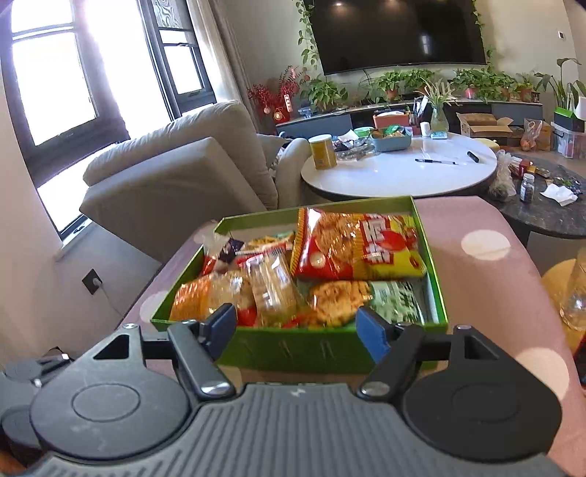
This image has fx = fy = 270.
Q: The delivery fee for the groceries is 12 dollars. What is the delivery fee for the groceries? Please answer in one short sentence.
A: The delivery fee is 12 dollars.
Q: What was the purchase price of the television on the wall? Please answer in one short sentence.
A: The price of the television cannot be determined from the photo.
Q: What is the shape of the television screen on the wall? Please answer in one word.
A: Rectangular
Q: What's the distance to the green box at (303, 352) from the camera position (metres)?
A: Maybe 0.2 meters.
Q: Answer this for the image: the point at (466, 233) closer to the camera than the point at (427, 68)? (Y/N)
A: Y
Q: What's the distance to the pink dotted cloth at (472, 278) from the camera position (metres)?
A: That's 0.3 meters.
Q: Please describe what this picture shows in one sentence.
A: The picture shows a gripper in front of a green box filled with packaged food on a pink dotted surface, with a recliner, a white table, potted plants and a wall-mounted television in the background.
